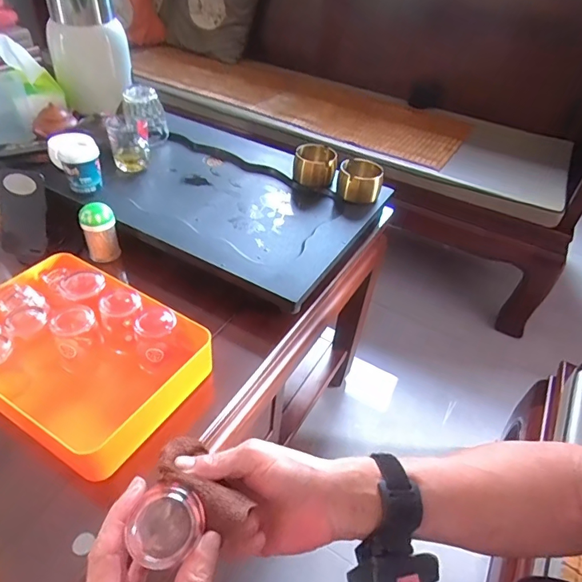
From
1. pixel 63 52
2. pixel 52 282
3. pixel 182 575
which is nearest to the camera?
pixel 182 575

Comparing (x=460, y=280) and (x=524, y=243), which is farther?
(x=460, y=280)

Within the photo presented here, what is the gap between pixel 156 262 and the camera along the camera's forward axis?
705mm

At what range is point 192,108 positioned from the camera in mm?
1553

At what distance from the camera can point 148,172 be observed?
0.837 m

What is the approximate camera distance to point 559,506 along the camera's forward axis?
14.04 inches

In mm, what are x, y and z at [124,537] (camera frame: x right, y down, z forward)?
(-107, 160, 291)

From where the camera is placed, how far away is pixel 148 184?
31.91 inches

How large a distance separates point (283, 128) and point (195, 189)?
730 millimetres

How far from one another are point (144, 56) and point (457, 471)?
6.620ft

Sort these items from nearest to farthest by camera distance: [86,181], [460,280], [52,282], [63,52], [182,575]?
[182,575]
[52,282]
[86,181]
[63,52]
[460,280]

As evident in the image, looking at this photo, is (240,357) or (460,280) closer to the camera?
(240,357)

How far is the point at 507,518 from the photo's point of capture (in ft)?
1.161

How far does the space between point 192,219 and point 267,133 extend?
2.794ft

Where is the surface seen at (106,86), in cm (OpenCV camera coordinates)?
(-37.9, -41.9, 92.1)

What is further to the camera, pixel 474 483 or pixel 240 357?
pixel 240 357

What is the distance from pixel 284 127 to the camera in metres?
1.430

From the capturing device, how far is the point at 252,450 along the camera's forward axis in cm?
33.9

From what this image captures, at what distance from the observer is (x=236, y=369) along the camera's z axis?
616mm

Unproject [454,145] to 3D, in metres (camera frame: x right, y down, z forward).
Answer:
(0.498, -0.442, 1.365)

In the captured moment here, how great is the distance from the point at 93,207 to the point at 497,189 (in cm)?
100.2

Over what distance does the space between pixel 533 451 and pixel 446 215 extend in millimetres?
996

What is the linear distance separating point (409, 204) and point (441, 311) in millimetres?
348
